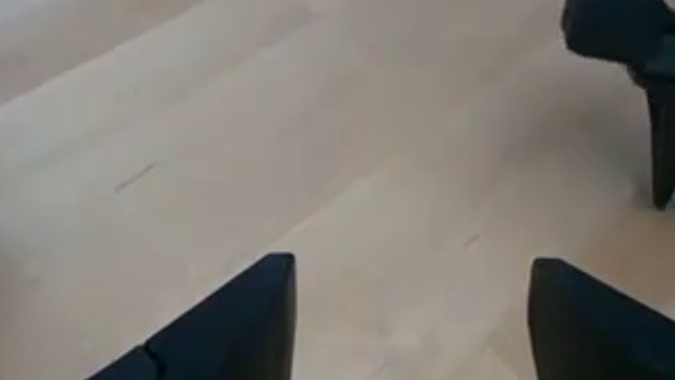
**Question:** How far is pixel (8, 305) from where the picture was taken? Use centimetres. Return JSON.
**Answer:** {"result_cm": 30.7}

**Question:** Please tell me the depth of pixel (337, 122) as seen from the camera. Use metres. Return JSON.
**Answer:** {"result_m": 0.379}

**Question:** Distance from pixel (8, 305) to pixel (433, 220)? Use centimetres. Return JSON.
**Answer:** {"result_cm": 19.0}

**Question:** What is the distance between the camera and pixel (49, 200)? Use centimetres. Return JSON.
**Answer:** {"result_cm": 33.5}

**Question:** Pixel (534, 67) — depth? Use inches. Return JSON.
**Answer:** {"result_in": 16.4}

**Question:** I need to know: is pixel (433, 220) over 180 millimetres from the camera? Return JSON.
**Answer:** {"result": true}

